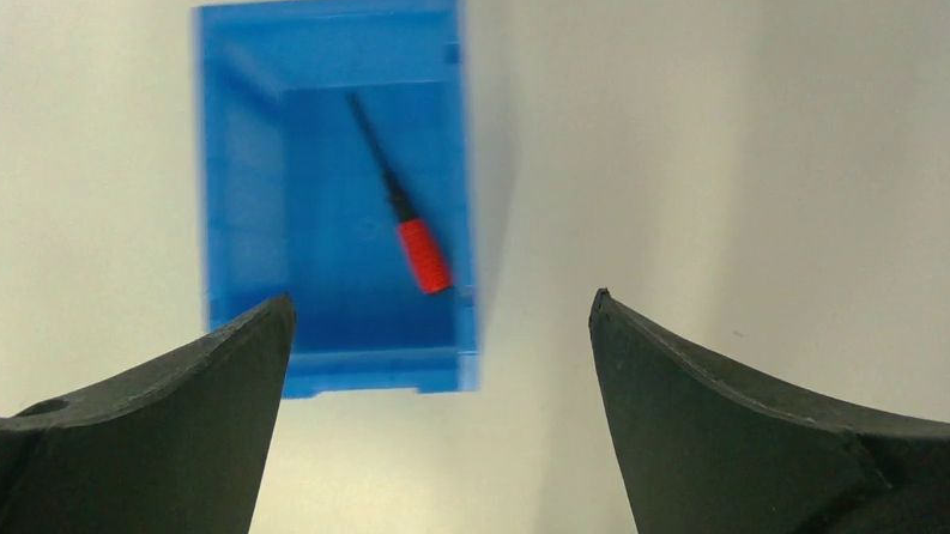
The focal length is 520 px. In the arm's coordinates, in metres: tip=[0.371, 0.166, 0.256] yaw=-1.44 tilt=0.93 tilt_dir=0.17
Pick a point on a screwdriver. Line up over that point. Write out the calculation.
Screwdriver: at (427, 264)
Spot straight below the gripper: (454, 284)
Gap right in the image ~ -0.023 m
Gap up in the image ~ 0.012 m
Image right, in the arm's axes = (cos(yaw), sin(yaw)) = (cos(-1.44), sin(-1.44)) = (0.130, -0.991)
Image up, in the arm's axes = (-sin(yaw), cos(yaw)) = (0.991, 0.130)
Move = gap right * image right + gap up * image up = -0.023 * (0.130, -0.991) + 0.012 * (0.991, 0.130) = (0.009, 0.024) m
New position = tip + move = (0.371, 0.166) + (0.009, 0.024) = (0.380, 0.190) m
Length of the move = sqrt(0.009**2 + 0.024**2) = 0.026 m
Lined up before the move (within 0.02 m)? 0.026 >= 0.02, so no
